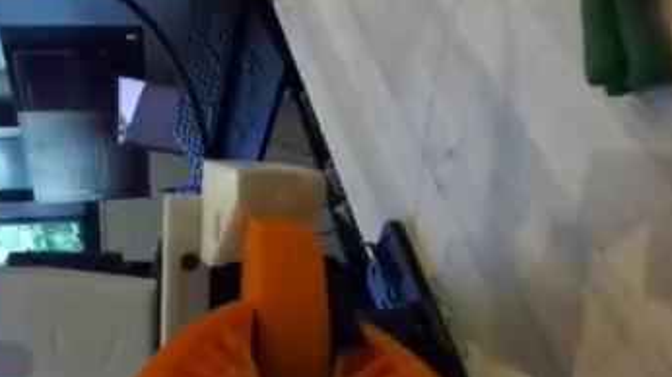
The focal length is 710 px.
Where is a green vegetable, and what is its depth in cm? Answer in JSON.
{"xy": [626, 30], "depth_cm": 27.2}
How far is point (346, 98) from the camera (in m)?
0.63
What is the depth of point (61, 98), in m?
1.98
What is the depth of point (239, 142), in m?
1.12
